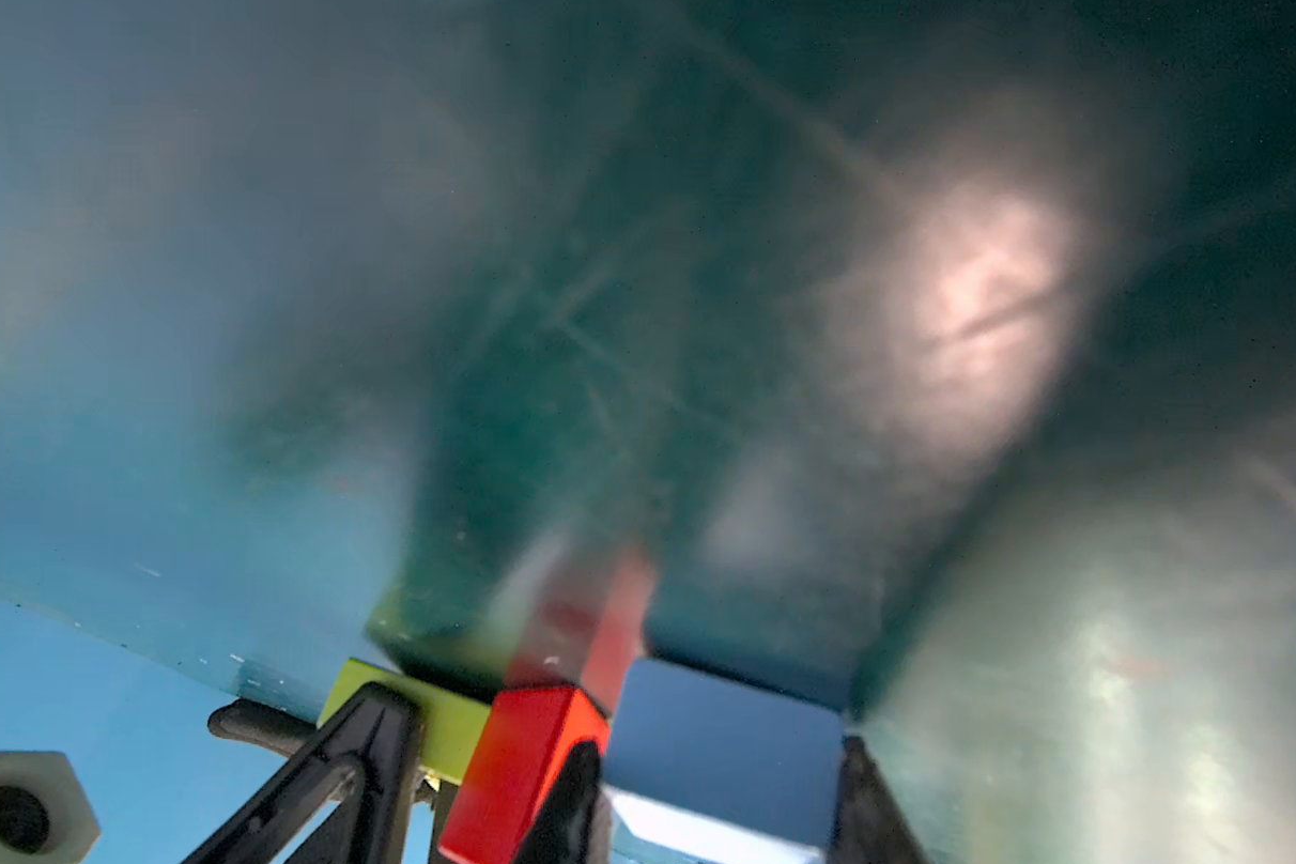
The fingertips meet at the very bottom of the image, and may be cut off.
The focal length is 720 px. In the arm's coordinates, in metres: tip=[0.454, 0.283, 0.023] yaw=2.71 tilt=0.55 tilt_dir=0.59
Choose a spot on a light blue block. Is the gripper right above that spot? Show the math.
Light blue block: pixel (725, 758)
Where the gripper would land: (720, 825)
Offset right in the picture: about -0.002 m
Offset up in the picture: about 0.016 m
Picture right, in the arm's axes = (cos(yaw), sin(yaw)) = (cos(2.71), sin(2.71)) = (-0.908, 0.418)
Picture up, in the arm's axes = (-sin(yaw), cos(yaw)) = (-0.418, -0.908)
Move = offset right * picture right + offset up * picture up = -0.002 * (-0.908, 0.418) + 0.016 * (-0.418, -0.908) = (-0.005, -0.015) m
New position = tip + move = (0.454, 0.283) + (-0.005, -0.015) = (0.449, 0.268) m
Distance to move = sqrt((-0.005)^2 + (-0.015)^2) = 0.016 m
Lined up (within 0.02 m)? 0.016 < 0.02, so yes
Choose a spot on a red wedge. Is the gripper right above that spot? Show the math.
Red wedge: pixel (523, 772)
Where the gripper would land: (720, 825)
Offset right in the picture: about -0.036 m
Offset up in the picture: about -0.036 m (measured in the arm's xy plane; from this camera angle, the point appears above the landing spot)
Picture right, in the arm's axes = (cos(yaw), sin(yaw)) = (cos(2.71), sin(2.71)) = (-0.908, 0.418)
Picture up, in the arm's axes = (-sin(yaw), cos(yaw)) = (-0.418, -0.908)
Move = offset right * picture right + offset up * picture up = -0.036 * (-0.908, 0.418) + (-0.036) * (-0.418, -0.908) = (0.048, 0.018) m
New position = tip + move = (0.454, 0.283) + (0.048, 0.018) = (0.502, 0.301) m
Distance to move = sqrt(0.048^2 + 0.018^2) = 0.051 m
Lined up (within 0.02 m)? 0.051 >= 0.02, so no
